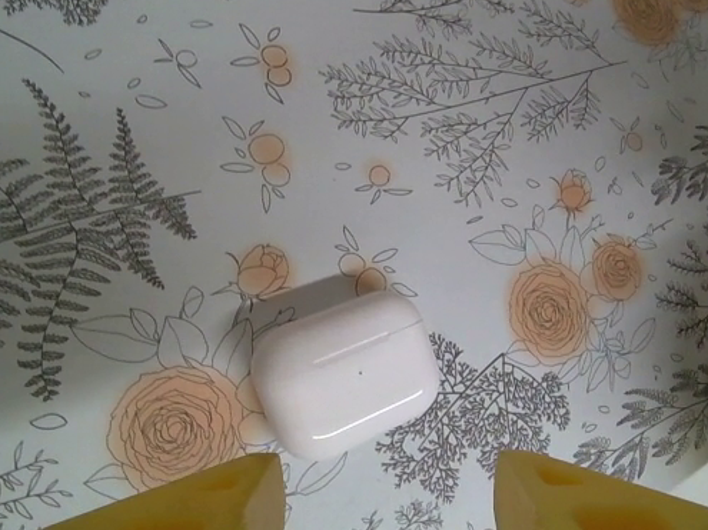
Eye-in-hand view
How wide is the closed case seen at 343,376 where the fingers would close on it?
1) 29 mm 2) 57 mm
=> 2) 57 mm
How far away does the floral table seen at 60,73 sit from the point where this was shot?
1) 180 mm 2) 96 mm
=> 1) 180 mm
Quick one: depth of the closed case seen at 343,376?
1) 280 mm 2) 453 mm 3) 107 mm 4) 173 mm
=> 4) 173 mm
